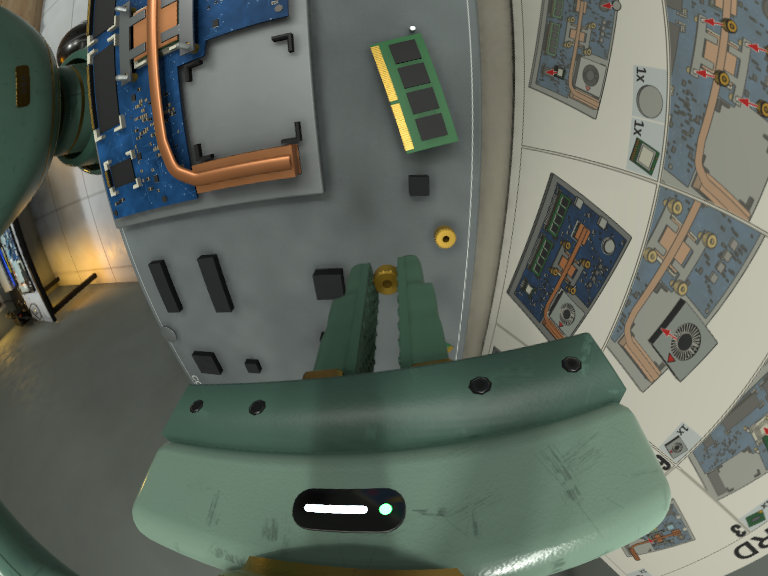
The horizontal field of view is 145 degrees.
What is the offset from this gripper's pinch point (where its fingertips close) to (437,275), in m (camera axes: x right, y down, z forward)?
(0.036, -0.003, 0.059)

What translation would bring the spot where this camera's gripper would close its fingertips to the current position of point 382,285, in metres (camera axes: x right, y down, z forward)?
(-0.003, 0.005, -0.007)

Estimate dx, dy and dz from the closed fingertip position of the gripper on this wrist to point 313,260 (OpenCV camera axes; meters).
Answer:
(-0.051, -0.014, 0.055)

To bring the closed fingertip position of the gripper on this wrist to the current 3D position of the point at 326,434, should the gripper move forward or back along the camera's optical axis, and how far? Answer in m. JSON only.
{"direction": "back", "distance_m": 0.098}

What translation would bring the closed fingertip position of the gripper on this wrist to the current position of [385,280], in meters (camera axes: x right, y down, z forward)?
(-0.001, 0.002, -0.001)

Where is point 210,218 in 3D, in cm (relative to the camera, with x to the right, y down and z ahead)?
(-12.5, -5.0, 19.0)

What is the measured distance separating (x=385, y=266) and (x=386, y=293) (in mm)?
13

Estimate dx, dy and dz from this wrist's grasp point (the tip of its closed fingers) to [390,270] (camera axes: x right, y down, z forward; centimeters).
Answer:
(0.1, -0.3, -1.0)

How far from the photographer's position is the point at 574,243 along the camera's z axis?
0.148 metres

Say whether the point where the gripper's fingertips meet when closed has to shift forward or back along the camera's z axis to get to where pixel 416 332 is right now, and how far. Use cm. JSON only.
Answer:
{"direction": "back", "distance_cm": 5.8}

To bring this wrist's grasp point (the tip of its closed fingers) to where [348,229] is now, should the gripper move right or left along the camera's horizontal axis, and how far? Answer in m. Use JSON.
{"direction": "left", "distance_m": 0.025}

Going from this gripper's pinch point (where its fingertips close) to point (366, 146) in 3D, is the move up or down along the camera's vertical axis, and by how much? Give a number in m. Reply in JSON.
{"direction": "up", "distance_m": 0.079}

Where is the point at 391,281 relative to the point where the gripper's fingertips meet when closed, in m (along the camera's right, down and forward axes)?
(0.002, 0.003, -0.009)

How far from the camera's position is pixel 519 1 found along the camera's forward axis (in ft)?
0.359

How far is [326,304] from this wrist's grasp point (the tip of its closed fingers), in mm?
89

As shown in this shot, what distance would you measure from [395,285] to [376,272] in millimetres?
11

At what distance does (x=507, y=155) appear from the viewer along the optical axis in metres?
0.173

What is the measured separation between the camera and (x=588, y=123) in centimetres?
11.5

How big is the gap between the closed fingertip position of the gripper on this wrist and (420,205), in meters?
0.061
